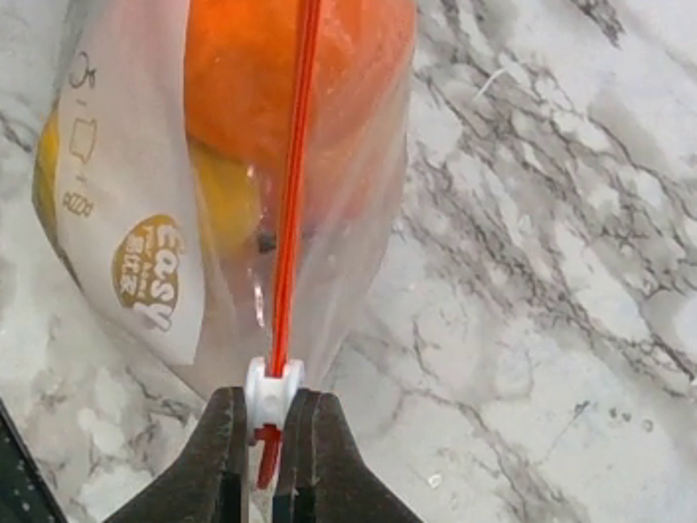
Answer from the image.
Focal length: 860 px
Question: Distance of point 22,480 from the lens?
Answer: 15.8 in

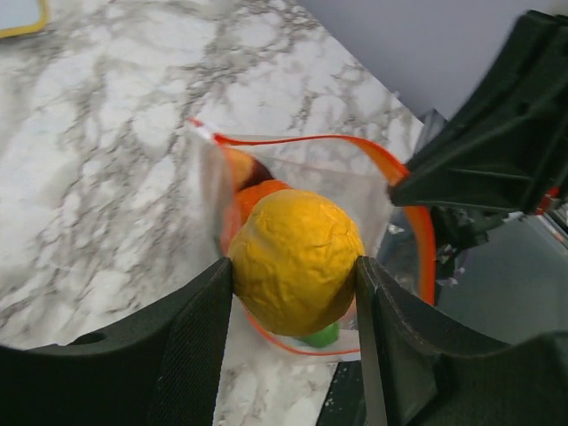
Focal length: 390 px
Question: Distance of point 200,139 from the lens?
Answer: 18.6 in

